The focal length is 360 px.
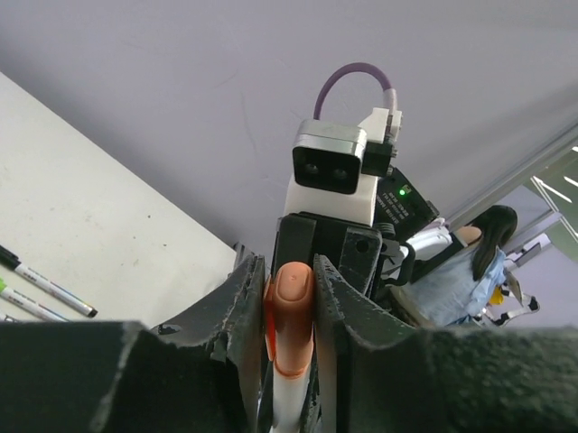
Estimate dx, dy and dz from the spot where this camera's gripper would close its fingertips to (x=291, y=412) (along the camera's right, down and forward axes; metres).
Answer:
(0.001, 0.070, 0.011)

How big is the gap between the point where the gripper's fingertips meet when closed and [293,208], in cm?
9.3

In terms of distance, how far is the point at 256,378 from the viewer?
3.80 inches

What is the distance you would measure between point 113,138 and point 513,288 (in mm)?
2501

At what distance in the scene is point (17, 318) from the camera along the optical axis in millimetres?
364

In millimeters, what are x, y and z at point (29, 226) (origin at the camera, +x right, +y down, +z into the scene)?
(-329, 9, 443)

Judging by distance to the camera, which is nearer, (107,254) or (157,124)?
(107,254)

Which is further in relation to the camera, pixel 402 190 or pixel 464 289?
pixel 464 289

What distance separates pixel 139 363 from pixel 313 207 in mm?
206

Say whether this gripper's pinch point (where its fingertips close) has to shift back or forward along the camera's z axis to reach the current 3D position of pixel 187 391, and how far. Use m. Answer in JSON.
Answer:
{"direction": "back", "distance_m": 0.102}

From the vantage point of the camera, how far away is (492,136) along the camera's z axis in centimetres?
64.8

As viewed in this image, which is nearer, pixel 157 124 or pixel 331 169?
pixel 331 169

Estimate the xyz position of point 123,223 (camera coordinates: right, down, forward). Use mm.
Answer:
(-270, 5, 572)

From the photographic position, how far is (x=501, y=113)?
62.4 centimetres

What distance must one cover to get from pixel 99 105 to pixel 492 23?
69.3cm

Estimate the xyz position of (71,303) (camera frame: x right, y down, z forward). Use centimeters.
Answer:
(-25.6, 9.8, 41.3)

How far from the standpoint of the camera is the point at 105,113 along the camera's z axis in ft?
2.185

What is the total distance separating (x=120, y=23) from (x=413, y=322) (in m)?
1.782

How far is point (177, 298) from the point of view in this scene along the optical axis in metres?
0.552

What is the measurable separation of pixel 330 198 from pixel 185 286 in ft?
1.378

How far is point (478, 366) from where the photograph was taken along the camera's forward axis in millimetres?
31

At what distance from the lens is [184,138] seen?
2.260 feet

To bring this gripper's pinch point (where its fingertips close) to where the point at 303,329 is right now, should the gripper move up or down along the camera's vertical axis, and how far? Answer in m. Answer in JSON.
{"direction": "down", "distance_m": 0.020}

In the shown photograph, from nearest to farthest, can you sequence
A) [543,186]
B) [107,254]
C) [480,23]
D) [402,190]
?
[402,190] → [107,254] → [480,23] → [543,186]

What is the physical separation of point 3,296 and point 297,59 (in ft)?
1.750

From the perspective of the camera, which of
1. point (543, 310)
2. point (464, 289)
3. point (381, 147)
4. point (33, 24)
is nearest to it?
point (381, 147)

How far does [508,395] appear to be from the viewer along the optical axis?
30mm
